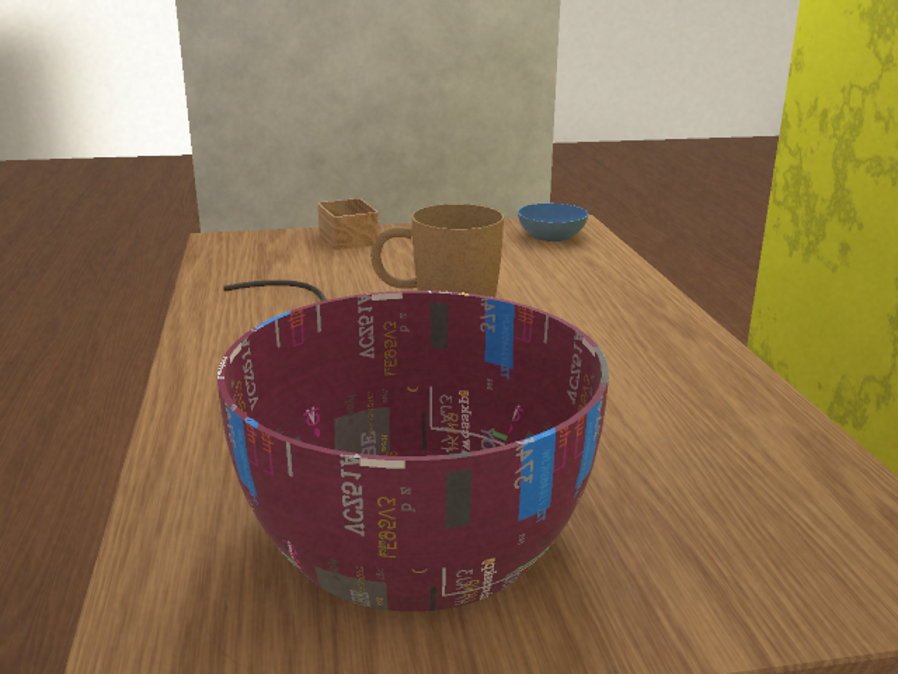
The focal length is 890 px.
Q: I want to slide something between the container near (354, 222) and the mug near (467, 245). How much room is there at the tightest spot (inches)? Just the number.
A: 7
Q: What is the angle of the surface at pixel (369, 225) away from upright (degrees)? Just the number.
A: 0
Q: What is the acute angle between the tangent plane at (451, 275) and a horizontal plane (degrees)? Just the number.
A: 85
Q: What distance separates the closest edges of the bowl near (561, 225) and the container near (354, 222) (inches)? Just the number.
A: 7
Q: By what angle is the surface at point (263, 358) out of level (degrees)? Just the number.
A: 87
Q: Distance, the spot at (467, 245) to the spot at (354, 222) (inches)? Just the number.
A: 10
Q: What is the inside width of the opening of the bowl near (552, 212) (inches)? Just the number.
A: 3
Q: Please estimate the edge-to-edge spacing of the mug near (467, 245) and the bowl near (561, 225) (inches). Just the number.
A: 7
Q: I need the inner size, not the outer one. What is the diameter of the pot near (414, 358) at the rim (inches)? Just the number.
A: 8
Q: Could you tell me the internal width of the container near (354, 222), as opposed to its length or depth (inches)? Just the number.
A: 2
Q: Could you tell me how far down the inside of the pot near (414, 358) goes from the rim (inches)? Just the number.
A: 4
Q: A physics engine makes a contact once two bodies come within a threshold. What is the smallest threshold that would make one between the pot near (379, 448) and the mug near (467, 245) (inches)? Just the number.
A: 9
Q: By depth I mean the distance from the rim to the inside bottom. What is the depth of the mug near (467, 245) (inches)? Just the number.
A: 3
